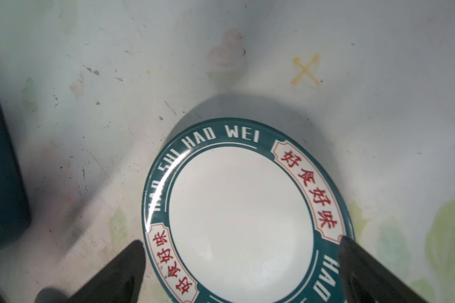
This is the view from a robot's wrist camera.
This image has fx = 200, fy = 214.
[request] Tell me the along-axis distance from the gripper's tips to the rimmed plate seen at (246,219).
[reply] Approx. 61 mm.
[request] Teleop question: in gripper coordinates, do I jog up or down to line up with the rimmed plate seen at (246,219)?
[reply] Down.
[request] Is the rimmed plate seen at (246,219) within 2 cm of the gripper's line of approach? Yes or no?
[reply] No
